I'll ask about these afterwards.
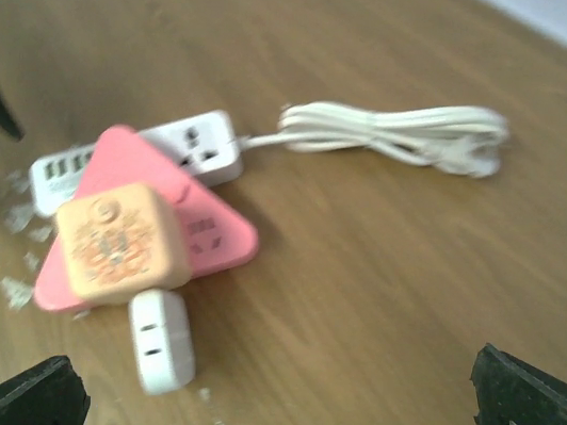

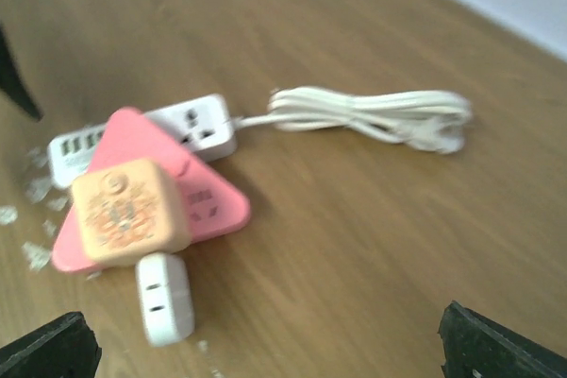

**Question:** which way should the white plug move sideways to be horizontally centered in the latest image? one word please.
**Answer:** right

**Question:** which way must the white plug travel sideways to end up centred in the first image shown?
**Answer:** right

